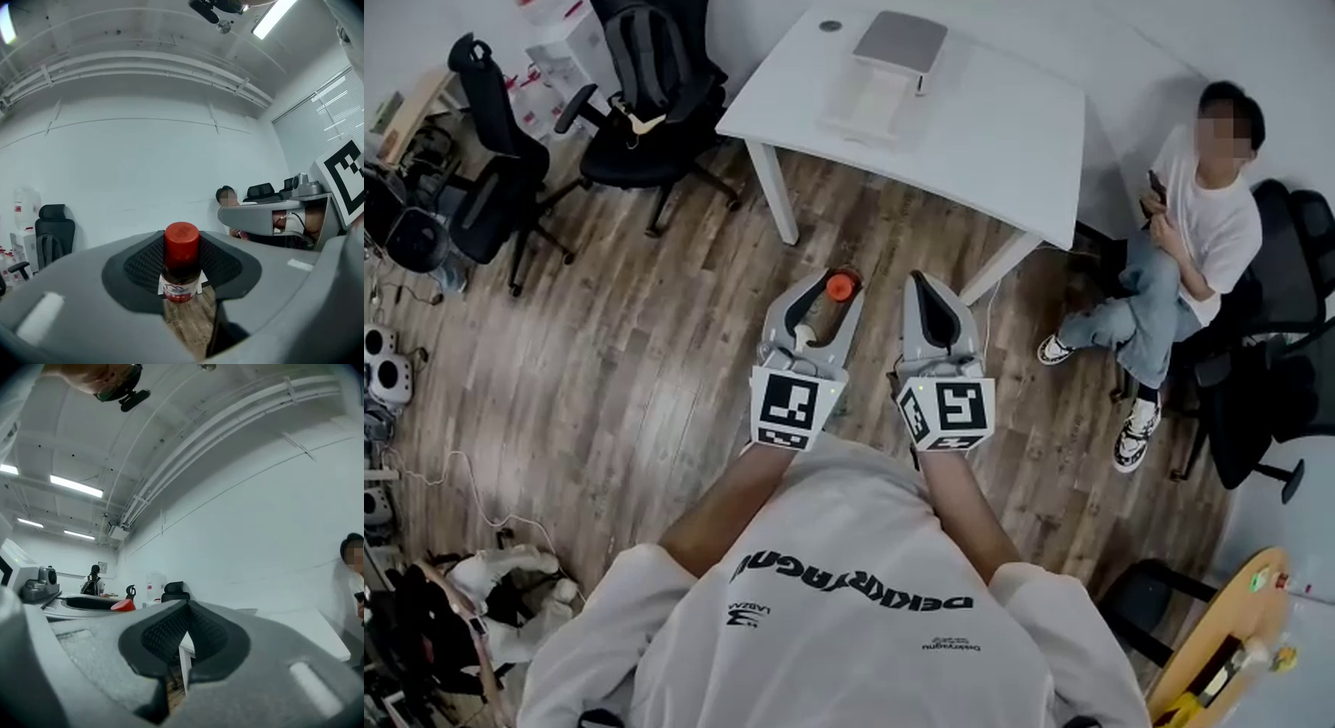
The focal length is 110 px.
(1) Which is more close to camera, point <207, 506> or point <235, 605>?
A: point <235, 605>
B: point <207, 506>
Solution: A
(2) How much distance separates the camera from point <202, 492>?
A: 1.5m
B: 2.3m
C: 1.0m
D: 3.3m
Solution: A
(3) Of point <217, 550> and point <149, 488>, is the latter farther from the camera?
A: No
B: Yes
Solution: B
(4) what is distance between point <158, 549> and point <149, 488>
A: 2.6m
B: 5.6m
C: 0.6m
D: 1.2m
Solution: D
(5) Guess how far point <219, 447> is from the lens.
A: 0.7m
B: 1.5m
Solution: B
